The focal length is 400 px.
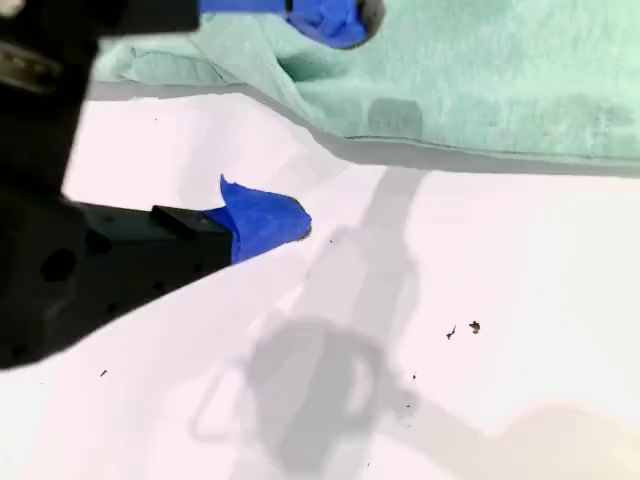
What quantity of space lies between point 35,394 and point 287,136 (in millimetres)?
213

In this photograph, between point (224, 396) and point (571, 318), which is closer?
point (571, 318)

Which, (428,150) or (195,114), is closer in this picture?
(428,150)

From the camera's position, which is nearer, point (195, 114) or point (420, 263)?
point (420, 263)

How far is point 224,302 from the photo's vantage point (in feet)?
0.564

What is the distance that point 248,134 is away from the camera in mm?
196

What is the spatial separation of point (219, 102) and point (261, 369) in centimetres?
14.6

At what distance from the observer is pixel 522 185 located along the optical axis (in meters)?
0.121

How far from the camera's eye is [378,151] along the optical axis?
0.500 feet

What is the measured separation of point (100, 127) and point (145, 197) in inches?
3.89

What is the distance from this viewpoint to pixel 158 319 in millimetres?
192

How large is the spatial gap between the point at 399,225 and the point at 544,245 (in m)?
0.046

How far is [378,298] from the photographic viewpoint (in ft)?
0.446

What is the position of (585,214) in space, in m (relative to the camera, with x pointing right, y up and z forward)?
(0.074, 0.009, 0.111)

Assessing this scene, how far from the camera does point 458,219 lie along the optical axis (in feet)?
0.423

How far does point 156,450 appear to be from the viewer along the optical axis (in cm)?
17.0

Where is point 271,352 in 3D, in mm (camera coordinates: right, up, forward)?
(-20, -41, 153)

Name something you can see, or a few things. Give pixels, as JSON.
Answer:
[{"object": "tshirt", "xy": [480, 81]}]
